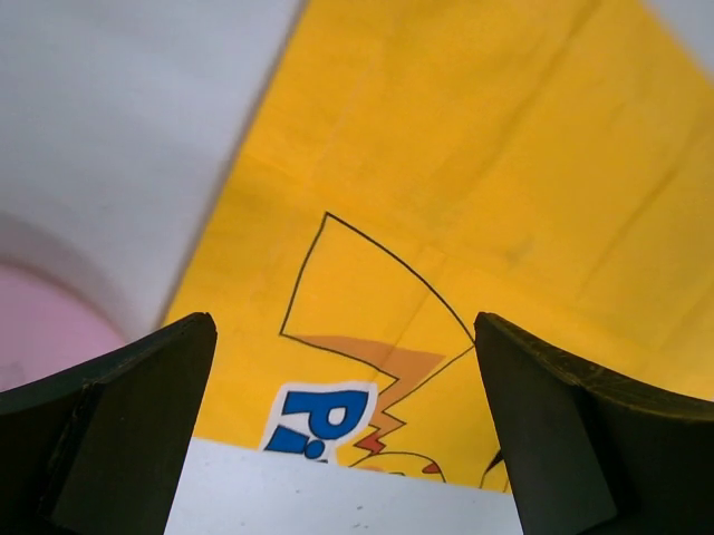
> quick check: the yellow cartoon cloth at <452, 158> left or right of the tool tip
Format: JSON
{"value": "right"}
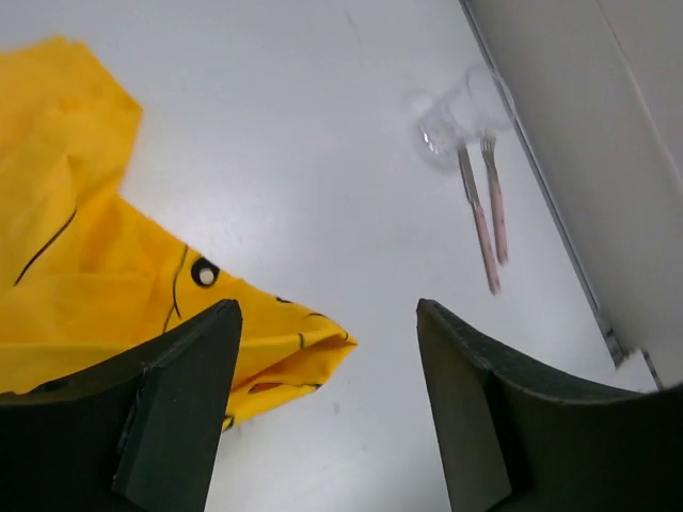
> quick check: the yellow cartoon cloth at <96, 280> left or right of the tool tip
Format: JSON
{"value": "left"}
